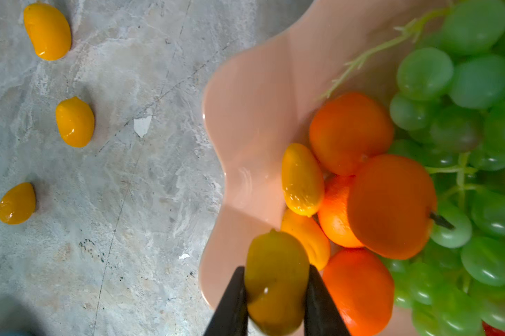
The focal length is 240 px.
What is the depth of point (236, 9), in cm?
16.3
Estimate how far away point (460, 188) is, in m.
0.115
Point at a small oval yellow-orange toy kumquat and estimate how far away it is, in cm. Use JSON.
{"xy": [17, 203], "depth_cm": 22.3}
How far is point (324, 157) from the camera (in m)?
0.124
